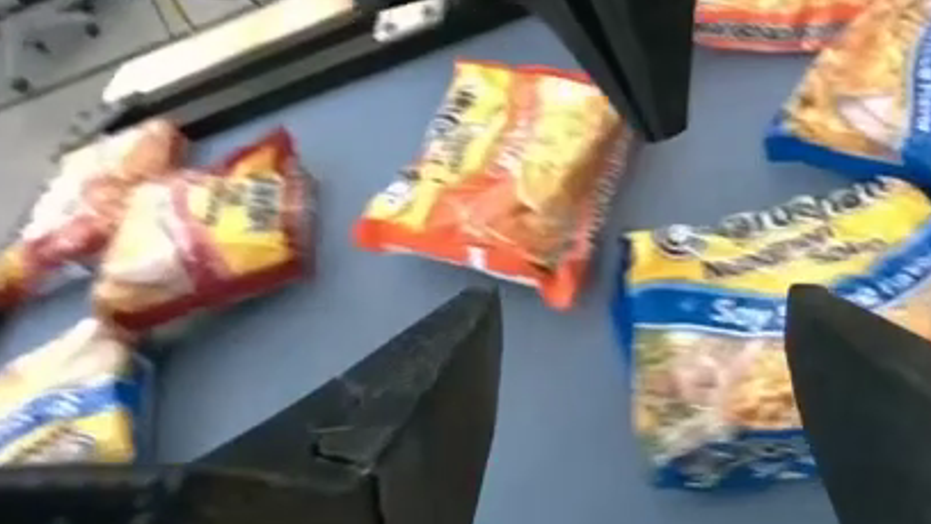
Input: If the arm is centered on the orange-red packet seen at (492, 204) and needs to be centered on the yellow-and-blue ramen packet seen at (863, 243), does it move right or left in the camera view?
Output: right
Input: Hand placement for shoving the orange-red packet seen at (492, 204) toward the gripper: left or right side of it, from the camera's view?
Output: left
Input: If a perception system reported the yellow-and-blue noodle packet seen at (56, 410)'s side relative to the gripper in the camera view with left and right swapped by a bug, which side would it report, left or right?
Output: right
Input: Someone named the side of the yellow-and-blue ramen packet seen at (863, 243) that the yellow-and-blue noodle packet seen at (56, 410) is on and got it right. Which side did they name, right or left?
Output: left
